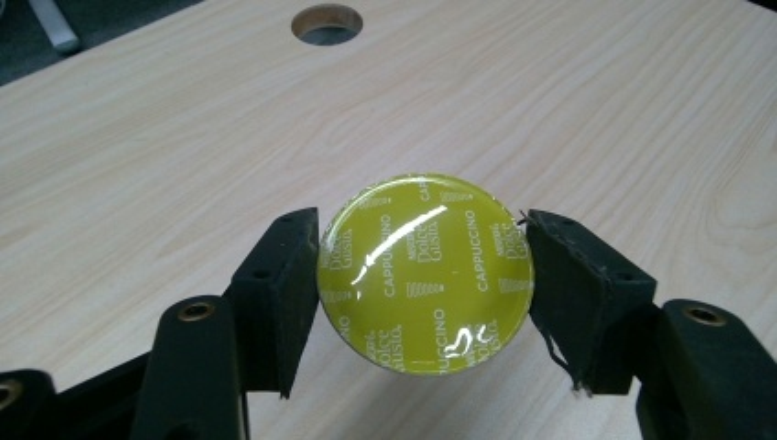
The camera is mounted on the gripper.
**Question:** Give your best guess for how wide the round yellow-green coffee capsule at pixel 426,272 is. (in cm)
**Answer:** About 4.4 cm.

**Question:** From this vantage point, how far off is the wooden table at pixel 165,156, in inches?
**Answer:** About 8.3 in.

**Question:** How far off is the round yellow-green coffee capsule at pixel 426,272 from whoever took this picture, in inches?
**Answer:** About 3.2 in.

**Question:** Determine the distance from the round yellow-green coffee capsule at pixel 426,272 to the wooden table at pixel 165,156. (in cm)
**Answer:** About 18.7 cm.

